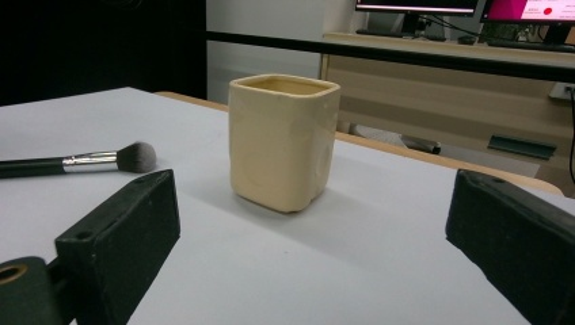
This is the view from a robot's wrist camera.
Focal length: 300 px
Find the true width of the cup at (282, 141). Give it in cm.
About 9.7 centimeters

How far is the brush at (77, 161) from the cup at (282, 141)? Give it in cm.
About 22.7 centimeters

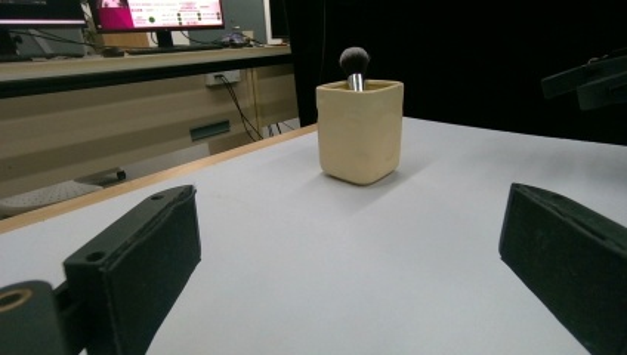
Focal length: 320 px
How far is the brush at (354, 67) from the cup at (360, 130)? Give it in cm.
About 10.1 centimeters

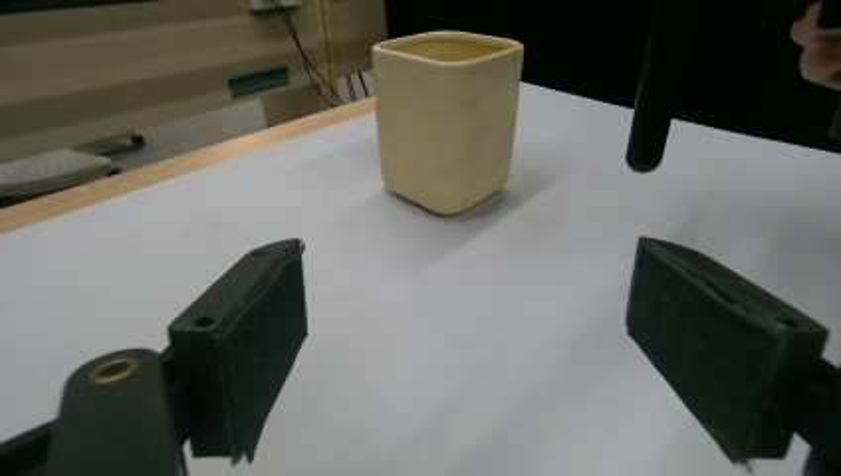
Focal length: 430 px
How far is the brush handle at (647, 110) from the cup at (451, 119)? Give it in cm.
About 11.2 centimeters

